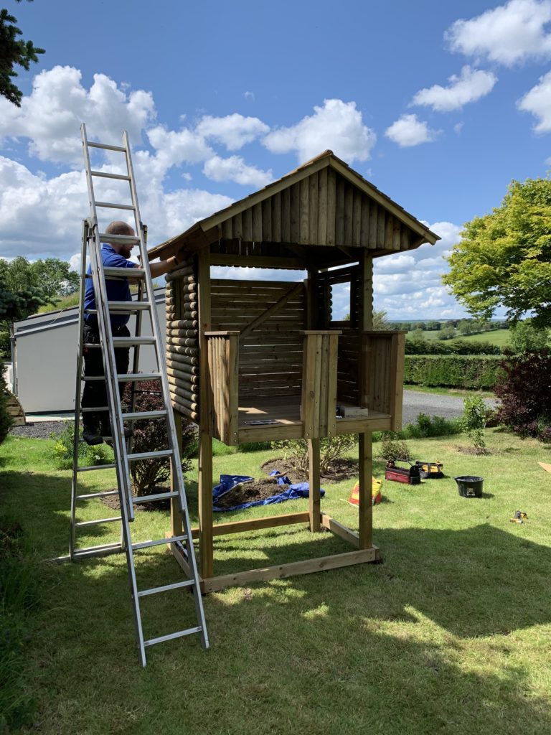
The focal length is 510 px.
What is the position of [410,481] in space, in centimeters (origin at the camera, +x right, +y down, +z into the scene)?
(270, 230, 1023)

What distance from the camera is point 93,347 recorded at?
598 centimetres

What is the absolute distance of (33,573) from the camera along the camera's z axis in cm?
541

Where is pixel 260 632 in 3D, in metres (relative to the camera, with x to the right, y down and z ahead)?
(-0.15, 2.61, 5.01)

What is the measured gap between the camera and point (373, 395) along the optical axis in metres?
6.60

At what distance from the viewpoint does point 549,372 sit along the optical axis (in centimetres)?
1460

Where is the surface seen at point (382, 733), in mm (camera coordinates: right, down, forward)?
(785, 2681, 3730)

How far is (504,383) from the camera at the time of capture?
51.7 feet

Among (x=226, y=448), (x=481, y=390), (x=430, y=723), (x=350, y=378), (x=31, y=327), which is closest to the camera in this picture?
(x=430, y=723)

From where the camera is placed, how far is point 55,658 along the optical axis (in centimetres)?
453

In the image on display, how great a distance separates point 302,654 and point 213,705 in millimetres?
995

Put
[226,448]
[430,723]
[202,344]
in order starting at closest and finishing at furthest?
[430,723], [202,344], [226,448]

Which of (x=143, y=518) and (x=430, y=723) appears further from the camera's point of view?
(x=143, y=518)

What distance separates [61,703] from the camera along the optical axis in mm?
3980

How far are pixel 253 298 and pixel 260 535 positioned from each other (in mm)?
3533

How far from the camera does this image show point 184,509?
15.5 ft

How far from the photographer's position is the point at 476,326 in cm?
5191

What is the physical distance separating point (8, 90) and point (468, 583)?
743 centimetres

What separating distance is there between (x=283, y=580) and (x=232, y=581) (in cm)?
63

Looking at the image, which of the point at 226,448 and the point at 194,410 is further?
the point at 226,448

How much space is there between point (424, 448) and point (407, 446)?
0.47m

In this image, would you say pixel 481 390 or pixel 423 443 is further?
pixel 481 390

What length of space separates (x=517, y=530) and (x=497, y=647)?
11.0 ft
